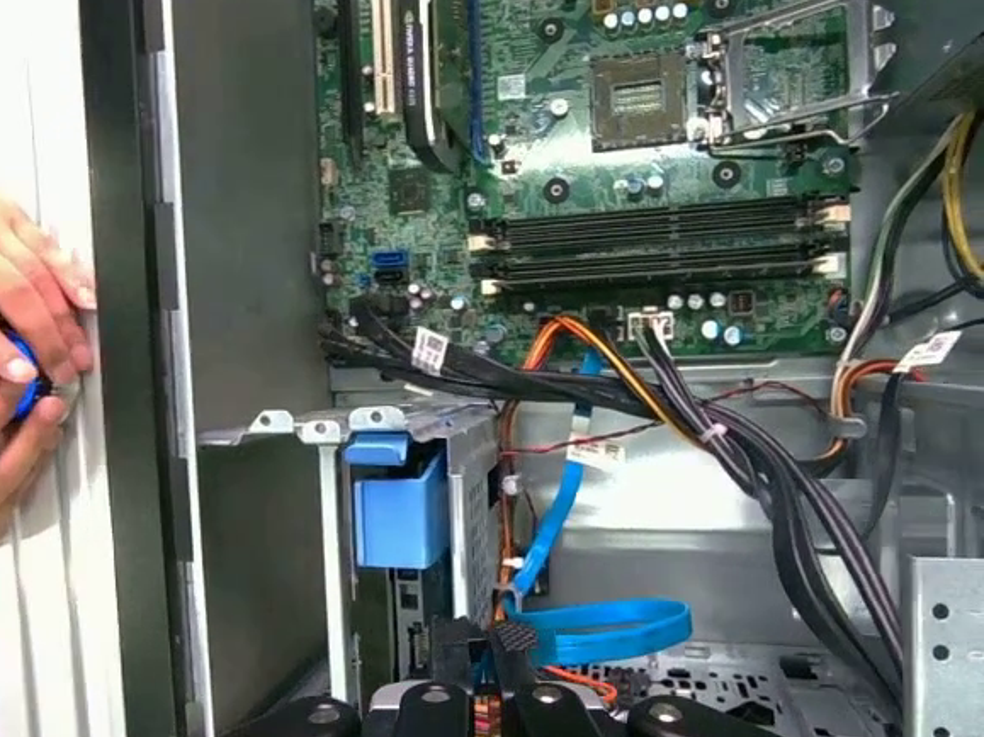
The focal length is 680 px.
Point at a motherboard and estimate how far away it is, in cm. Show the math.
Pixel: (585, 146)
Endpoints: (320, 169), (855, 169)
Span in the image = 855 - 320 = 535 px
Real span: about 24.8 cm
Distance = focal length * real span / span in the image = 680 * 24.8 / 535 = 31.5 cm
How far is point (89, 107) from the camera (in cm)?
19.7
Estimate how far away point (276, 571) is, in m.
0.294
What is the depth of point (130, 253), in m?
0.197
